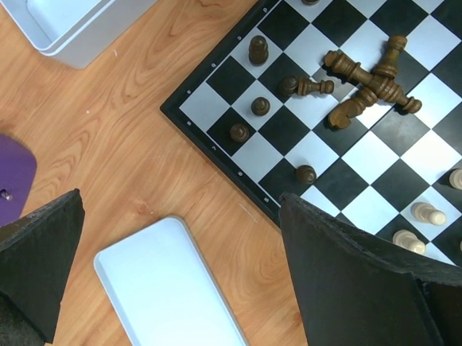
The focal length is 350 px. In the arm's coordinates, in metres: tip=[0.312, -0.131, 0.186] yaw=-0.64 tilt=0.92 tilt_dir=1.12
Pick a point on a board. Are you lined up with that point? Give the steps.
Board: at (382, 162)
Going straight down, the gripper lands at: (226, 179)
Gap right in the image: about 0.128 m
Gap up in the image: about 0.018 m
Image right, in the arm's axes = (cos(yaw), sin(yaw)) = (cos(-0.64), sin(-0.64)) = (0.802, -0.597)
Image up, in the arm's axes = (-sin(yaw), cos(yaw)) = (0.597, 0.802)
Move = gap right * image right + gap up * image up = 0.128 * (0.802, -0.597) + 0.018 * (0.597, 0.802) = (0.113, -0.062) m
Goal = tip + move = (0.312, -0.131) + (0.113, -0.062) = (0.425, -0.193) m
Distance to move = sqrt(0.113^2 + (-0.062)^2) = 0.129 m
Lined up (within 0.02 m)? 0.129 >= 0.02, so no
